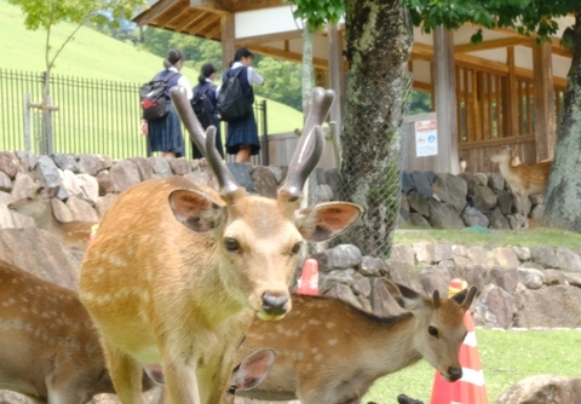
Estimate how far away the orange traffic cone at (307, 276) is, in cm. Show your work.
Opposite edges: (307, 258), (307, 294)
Real span ≈ 32.6 cm
Span in pixels = 294 - 258 = 36 px
Focal length ≈ 1210 px
Depth = focal length * real span / span in pixels = 1210 * 32.6 / 36 = 1095.7 cm
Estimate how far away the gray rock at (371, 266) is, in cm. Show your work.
Opposite edges: (358, 269), (388, 269)
Real span ≈ 31.0 cm
Span in pixels = 388 - 358 = 30 px
Depth = focal length * real span / span in pixels = 1210 * 31.0 / 30 = 1250.3 cm
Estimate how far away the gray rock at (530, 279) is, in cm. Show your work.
Opposite edges: (518, 276), (543, 276)
Real span ≈ 29.8 cm
Span in pixels = 543 - 518 = 25 px
Depth = focal length * real span / span in pixels = 1210 * 29.8 / 25 = 1442.3 cm
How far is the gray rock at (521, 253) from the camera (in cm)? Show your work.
Opposite edges: (513, 250), (530, 250)
Real span ≈ 20.5 cm
Span in pixels = 530 - 513 = 17 px
Depth = focal length * real span / span in pixels = 1210 * 20.5 / 17 = 1459.1 cm
